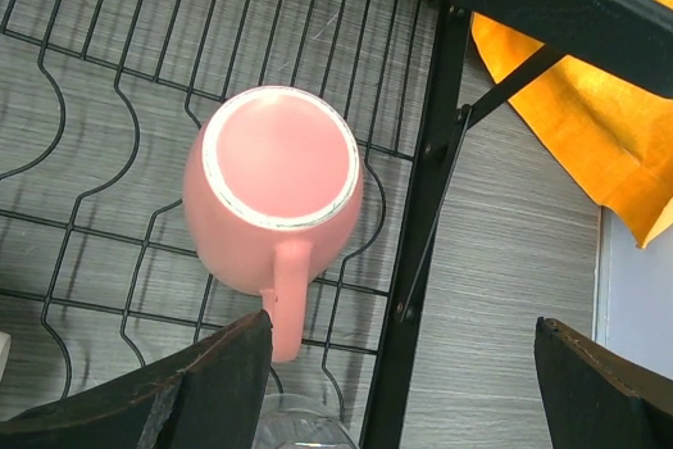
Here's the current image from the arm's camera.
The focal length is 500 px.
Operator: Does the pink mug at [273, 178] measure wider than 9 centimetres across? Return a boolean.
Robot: false
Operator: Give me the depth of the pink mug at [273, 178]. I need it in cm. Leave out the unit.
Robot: 18.6
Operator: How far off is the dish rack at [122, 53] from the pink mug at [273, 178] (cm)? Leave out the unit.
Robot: 16.9
